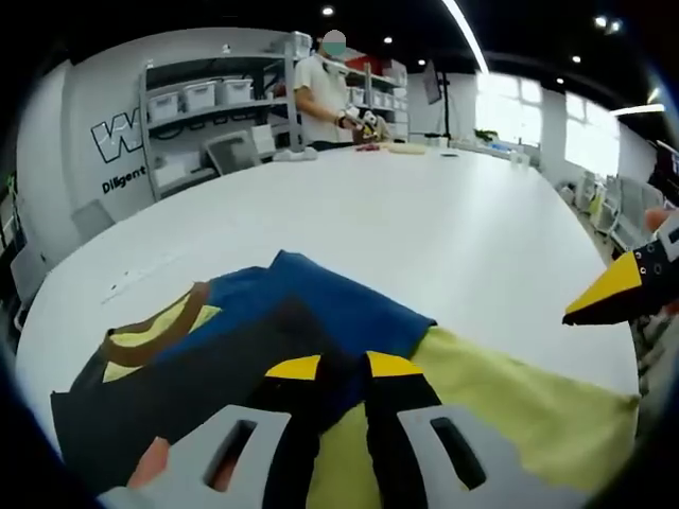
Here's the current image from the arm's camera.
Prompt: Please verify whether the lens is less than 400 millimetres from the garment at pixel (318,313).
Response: Yes

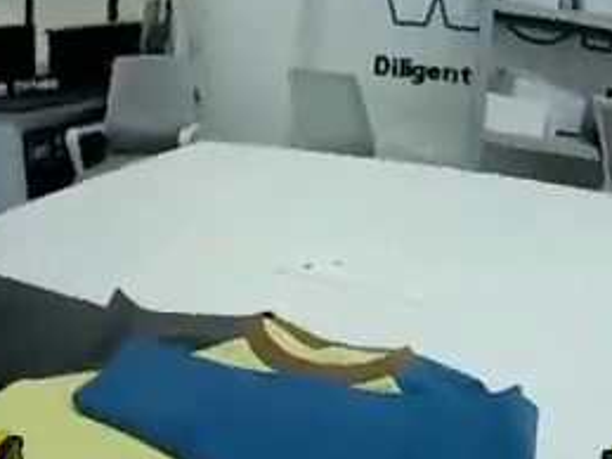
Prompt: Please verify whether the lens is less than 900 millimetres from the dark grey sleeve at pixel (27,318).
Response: Yes

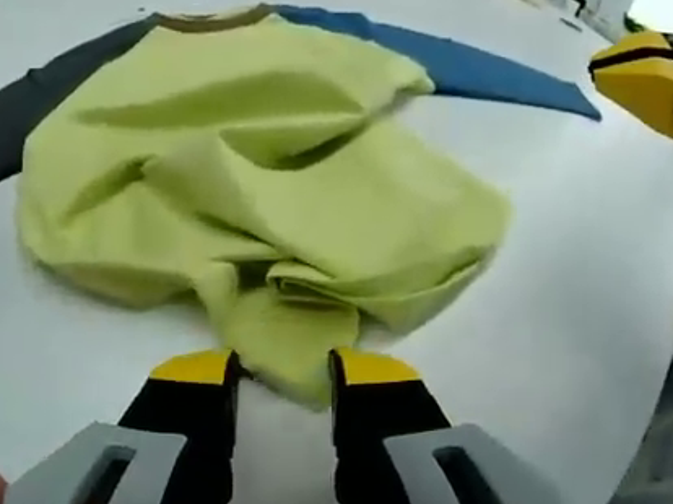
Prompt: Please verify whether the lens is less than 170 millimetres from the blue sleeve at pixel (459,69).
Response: No

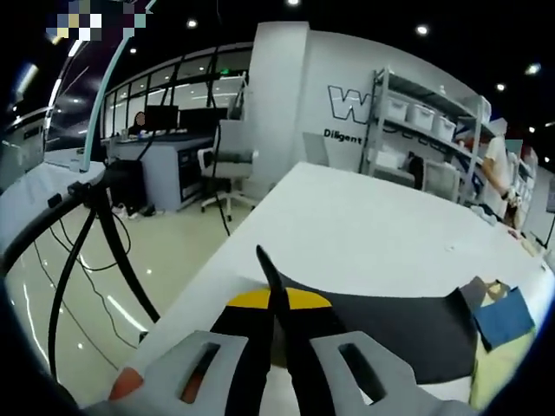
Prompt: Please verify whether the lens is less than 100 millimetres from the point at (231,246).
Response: No

